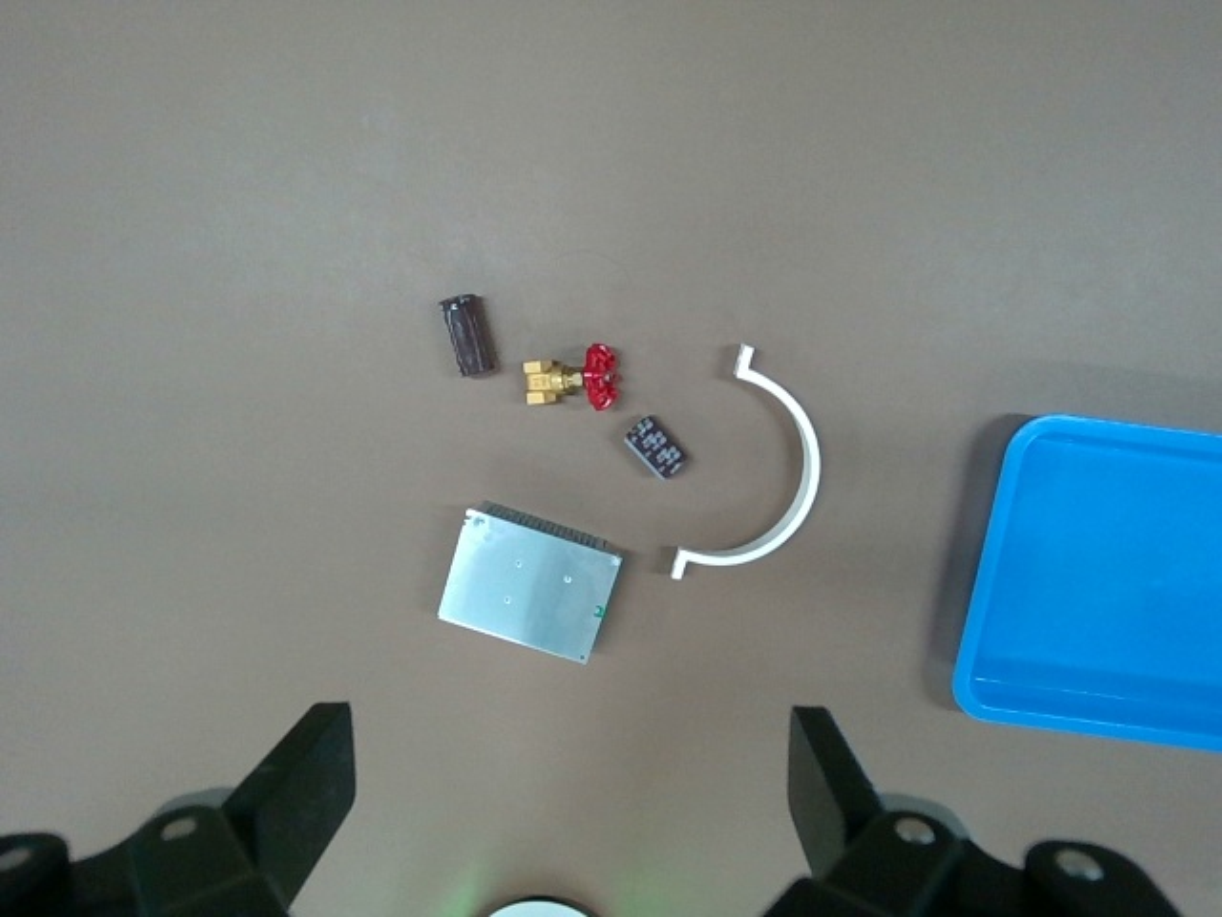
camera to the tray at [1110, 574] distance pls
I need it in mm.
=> The camera is 624 millimeters from the tray at [1110, 574].
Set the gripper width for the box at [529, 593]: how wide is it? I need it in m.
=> 0.130 meters
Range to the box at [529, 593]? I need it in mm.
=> 603 millimeters, roughly.
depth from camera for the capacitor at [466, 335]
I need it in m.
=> The camera is 0.579 meters from the capacitor at [466, 335].
